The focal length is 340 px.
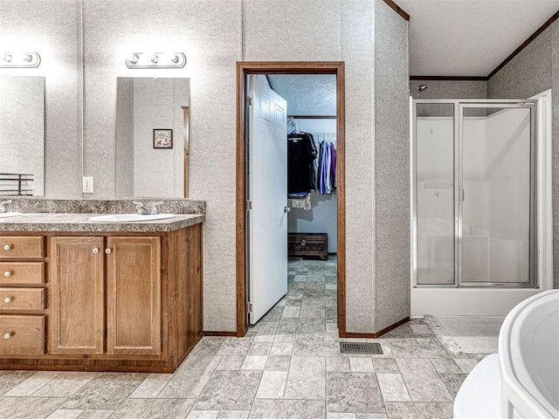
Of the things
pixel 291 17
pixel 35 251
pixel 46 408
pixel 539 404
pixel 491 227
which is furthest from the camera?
pixel 491 227

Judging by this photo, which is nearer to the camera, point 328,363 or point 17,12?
point 328,363

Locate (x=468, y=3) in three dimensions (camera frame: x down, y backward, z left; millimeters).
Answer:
(-1630, -2699, -1492)

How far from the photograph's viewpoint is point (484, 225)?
10.3 feet

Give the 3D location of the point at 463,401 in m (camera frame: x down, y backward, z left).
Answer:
(0.58, -1.04, -0.56)

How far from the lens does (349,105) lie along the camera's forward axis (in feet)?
8.60

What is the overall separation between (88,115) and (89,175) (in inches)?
18.4

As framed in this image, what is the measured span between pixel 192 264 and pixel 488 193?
2.69m

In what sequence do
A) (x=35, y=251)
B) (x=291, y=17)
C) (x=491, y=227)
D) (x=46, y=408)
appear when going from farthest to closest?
(x=491, y=227)
(x=291, y=17)
(x=35, y=251)
(x=46, y=408)

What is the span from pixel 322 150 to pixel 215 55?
3.20 metres

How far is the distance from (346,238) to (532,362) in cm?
181

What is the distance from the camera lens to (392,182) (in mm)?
2738

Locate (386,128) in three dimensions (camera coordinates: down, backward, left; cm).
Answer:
(-63, -268, -84)

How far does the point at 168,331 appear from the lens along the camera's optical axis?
2059mm

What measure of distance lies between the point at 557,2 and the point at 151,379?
158 inches

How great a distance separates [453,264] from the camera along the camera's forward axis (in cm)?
312

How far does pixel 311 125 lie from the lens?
241 inches

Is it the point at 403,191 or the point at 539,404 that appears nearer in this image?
the point at 539,404

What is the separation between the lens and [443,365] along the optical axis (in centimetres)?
218

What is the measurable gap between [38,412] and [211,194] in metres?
1.64

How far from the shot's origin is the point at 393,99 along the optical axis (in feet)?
9.02

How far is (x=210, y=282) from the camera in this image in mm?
2682

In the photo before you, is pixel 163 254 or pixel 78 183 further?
pixel 78 183
